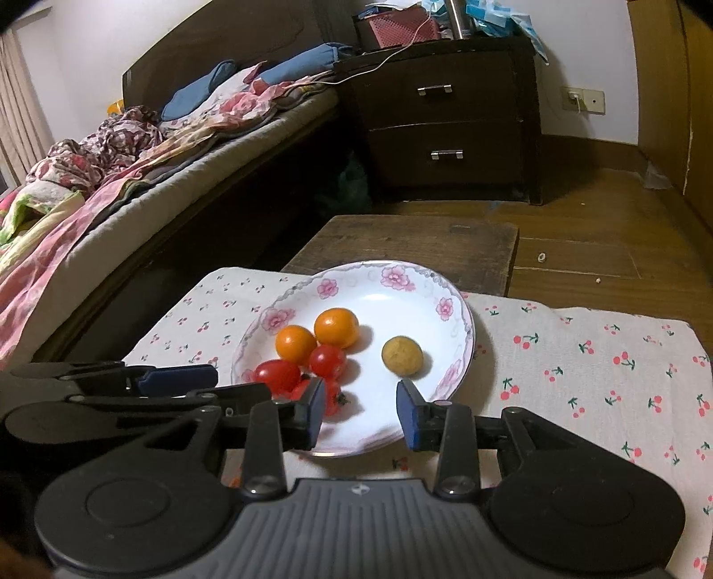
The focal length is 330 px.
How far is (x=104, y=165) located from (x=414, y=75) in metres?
0.980

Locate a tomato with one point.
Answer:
(332, 396)

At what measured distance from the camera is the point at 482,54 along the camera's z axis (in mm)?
613

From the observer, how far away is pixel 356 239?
1.425 feet

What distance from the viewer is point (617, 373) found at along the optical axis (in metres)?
0.180

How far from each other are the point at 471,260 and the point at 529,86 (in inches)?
26.36

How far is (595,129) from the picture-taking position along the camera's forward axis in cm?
87.0

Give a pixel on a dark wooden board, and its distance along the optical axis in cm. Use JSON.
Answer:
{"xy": [414, 240], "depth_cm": 39.8}

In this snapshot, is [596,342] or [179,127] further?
[179,127]

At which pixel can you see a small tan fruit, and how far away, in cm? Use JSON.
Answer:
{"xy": [403, 354], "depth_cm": 22.1}

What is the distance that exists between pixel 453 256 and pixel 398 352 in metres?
0.177

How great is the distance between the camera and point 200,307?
0.389m

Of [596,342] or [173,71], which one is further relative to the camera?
[173,71]

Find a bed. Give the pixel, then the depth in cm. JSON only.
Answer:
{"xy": [133, 169], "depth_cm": 45.6}

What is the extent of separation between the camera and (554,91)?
0.853m

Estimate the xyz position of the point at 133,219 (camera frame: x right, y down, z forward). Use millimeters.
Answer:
(-327, -130, 383)

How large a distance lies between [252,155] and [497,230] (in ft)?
1.602

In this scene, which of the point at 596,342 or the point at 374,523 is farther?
the point at 596,342

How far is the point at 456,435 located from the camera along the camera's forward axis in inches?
3.05

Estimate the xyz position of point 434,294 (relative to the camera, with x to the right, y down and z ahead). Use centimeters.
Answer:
(5.9, -1.2, 26.3)

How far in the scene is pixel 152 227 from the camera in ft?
1.385
